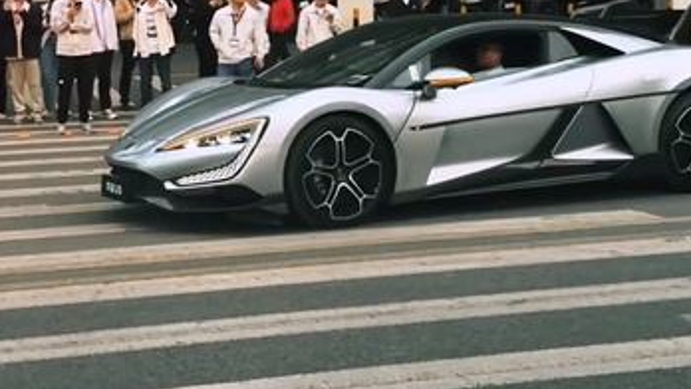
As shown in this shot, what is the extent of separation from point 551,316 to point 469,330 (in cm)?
48

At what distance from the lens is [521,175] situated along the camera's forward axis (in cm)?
916

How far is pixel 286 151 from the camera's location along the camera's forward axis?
835 cm

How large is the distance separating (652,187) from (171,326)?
5.13 meters

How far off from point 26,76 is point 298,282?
33.6ft

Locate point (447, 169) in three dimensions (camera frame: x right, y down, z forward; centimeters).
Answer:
(68, -17, 888)

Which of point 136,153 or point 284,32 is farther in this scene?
point 284,32

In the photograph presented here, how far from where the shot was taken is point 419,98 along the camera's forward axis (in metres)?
8.77

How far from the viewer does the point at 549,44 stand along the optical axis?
9.47 m

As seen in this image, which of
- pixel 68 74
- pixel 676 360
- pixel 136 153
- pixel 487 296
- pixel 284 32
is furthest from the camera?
pixel 284 32

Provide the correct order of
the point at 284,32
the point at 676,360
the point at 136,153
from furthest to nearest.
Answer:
the point at 284,32 > the point at 136,153 > the point at 676,360

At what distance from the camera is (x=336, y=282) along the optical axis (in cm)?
709

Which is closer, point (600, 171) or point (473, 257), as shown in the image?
point (473, 257)

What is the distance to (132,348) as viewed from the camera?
5870 millimetres

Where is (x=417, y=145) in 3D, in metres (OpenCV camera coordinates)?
(0.48, -0.32, 8.73)

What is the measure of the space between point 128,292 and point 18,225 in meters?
2.43

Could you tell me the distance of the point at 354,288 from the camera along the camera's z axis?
6.96 metres

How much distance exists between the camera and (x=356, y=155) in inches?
338

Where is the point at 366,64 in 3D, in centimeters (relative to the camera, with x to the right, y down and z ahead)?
(14, -89, 904)

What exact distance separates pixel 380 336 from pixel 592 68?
402 centimetres

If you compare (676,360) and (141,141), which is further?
(141,141)

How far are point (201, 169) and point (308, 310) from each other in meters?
2.04

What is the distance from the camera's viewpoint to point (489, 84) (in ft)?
29.7
